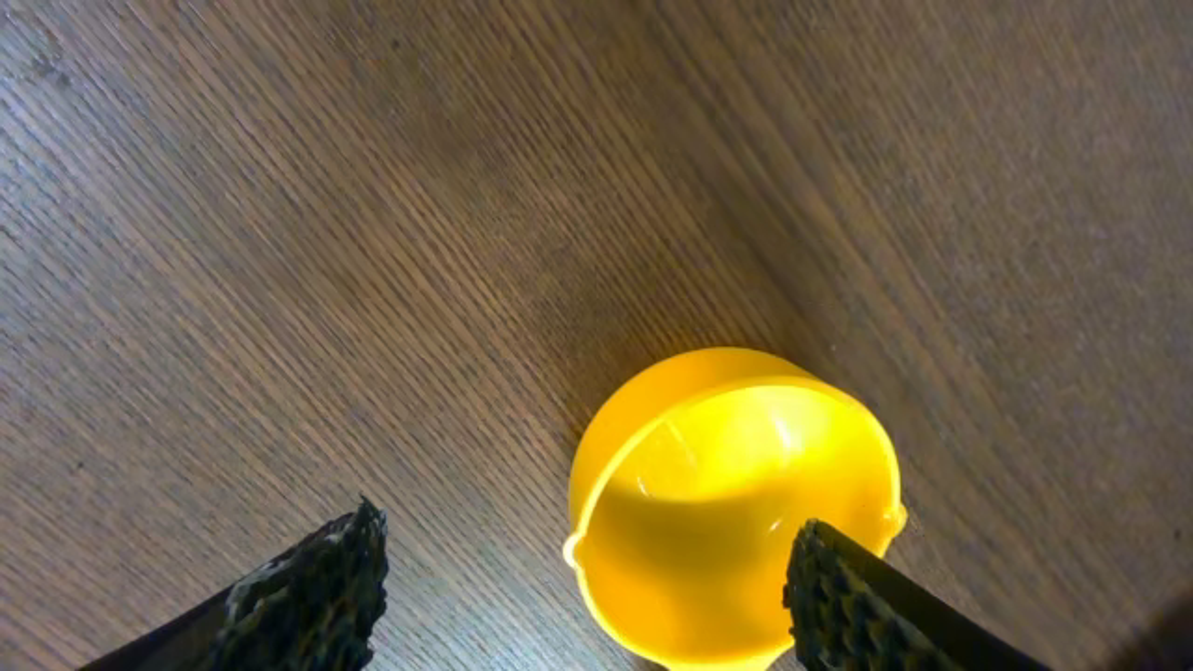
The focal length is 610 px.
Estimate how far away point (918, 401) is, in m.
0.15
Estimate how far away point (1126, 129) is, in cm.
15.4
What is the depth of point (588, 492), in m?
0.11
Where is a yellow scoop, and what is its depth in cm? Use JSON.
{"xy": [731, 450], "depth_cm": 14.2}
